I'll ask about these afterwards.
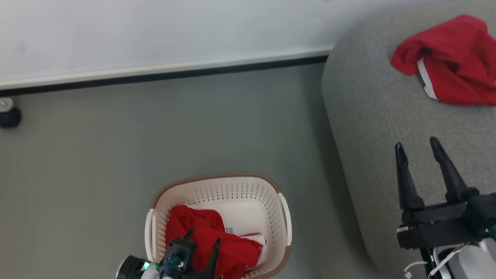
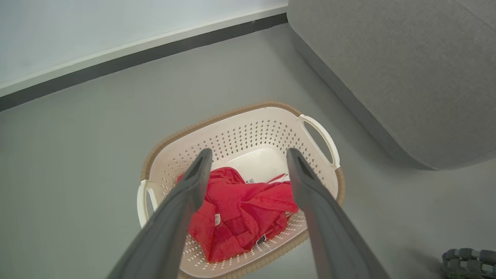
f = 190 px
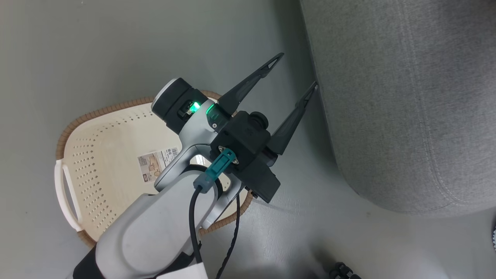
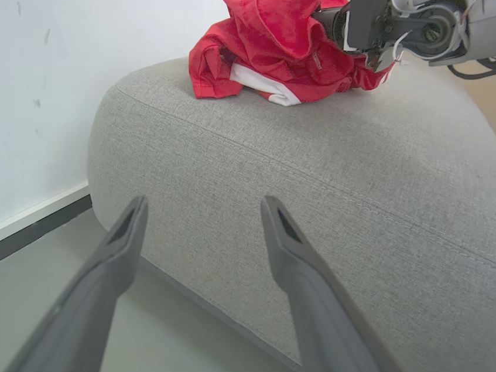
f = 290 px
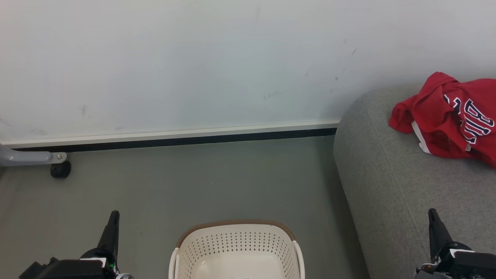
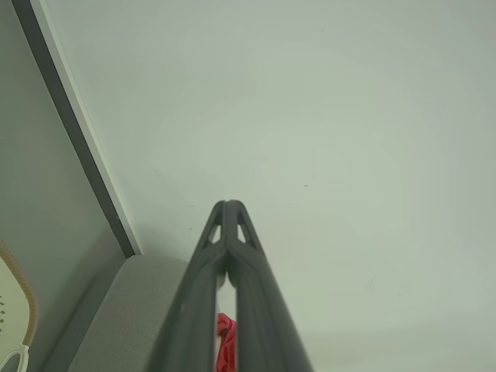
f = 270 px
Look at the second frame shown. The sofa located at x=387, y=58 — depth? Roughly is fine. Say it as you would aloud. Thirty-four centimetres
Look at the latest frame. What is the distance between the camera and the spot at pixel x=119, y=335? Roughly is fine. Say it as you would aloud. Fifty-four centimetres
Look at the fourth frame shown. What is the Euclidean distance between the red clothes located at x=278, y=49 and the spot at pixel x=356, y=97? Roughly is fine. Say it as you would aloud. Fourteen centimetres
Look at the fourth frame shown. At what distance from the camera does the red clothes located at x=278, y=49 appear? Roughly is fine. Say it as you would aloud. Thirty-one centimetres
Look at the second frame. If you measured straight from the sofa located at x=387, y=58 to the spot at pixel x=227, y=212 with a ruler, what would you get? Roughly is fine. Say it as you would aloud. Forty-two centimetres
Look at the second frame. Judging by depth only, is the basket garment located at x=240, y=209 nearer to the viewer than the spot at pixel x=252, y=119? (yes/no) Yes
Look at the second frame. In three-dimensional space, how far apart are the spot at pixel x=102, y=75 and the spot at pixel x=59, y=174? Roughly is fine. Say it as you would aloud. Thirty centimetres
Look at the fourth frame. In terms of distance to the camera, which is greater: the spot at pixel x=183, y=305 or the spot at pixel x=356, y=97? The spot at pixel x=183, y=305
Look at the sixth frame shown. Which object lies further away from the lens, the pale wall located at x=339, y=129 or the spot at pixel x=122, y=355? The pale wall located at x=339, y=129
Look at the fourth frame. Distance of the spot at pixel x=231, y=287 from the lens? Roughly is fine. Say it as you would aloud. Thirty-four centimetres
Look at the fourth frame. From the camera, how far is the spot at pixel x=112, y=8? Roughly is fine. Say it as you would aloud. Forty-five centimetres
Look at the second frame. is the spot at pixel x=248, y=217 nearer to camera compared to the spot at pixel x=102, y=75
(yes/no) Yes
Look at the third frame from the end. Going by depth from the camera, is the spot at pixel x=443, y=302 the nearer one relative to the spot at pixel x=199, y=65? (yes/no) Yes
